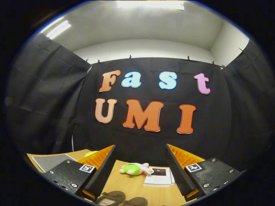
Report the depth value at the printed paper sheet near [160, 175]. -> Measured from the camera, the printed paper sheet near [160, 175] is 42.0 centimeters away.
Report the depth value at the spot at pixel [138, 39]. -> Measured from the camera, the spot at pixel [138, 39] is 178.5 centimeters away.
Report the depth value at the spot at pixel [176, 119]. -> Measured from the camera, the spot at pixel [176, 119] is 80.0 centimeters away.
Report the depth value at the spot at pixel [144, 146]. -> Measured from the camera, the spot at pixel [144, 146] is 78.2 centimeters away.
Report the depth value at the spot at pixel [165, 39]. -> Measured from the camera, the spot at pixel [165, 39] is 167.0 centimeters away.
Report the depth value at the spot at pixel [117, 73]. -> Measured from the camera, the spot at pixel [117, 73] is 118.5 centimeters away.
